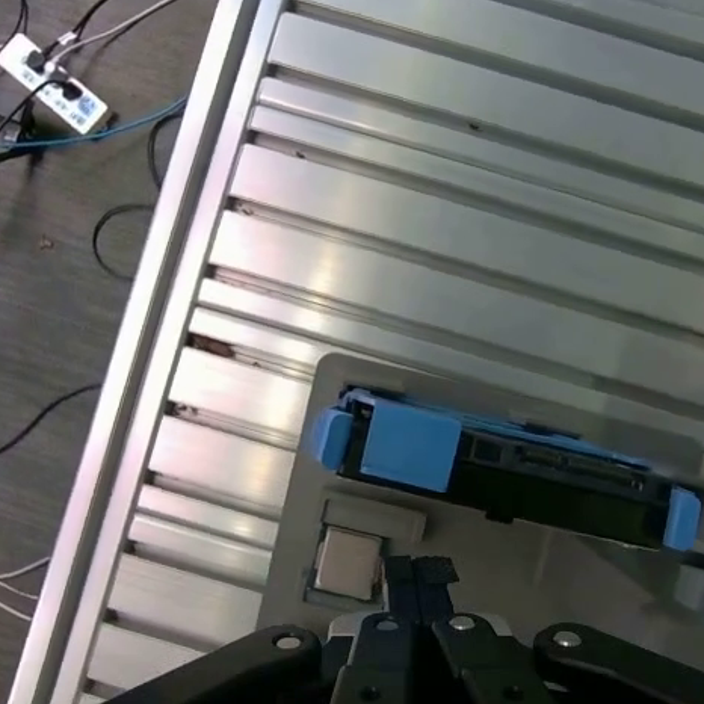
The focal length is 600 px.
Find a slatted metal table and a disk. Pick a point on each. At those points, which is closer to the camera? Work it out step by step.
Slatted metal table: at (531, 182), depth ~ 34.0 cm
Disk: at (546, 472), depth ~ 17.9 cm
Comparison: 17.9 < 34.0
Closer to the camera: disk
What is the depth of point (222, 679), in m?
0.097
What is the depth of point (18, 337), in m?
1.170
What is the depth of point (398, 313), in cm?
33.7
